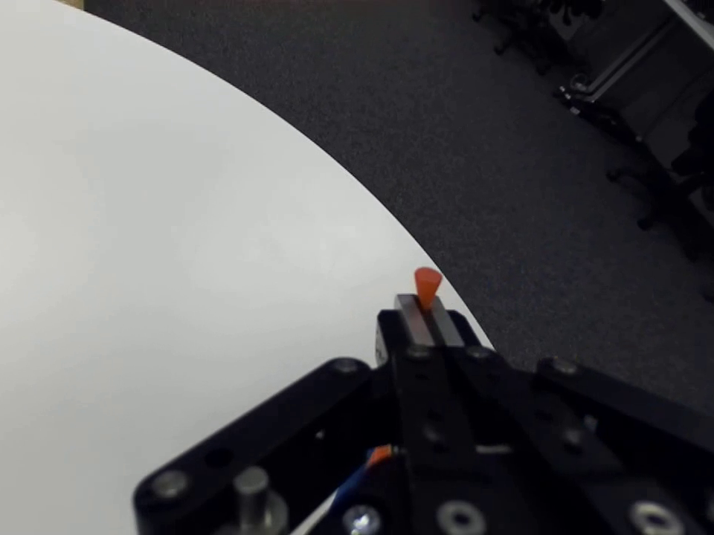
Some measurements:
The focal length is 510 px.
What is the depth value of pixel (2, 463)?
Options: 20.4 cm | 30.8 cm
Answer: 30.8 cm
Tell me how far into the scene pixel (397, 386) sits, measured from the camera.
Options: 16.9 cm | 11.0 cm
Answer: 11.0 cm
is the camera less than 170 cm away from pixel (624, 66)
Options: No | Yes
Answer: No
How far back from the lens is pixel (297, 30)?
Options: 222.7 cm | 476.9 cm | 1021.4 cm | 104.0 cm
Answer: 222.7 cm
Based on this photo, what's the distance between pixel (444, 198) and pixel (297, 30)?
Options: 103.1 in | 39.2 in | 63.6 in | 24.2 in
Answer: 39.2 in
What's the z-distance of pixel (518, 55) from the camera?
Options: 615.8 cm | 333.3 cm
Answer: 333.3 cm
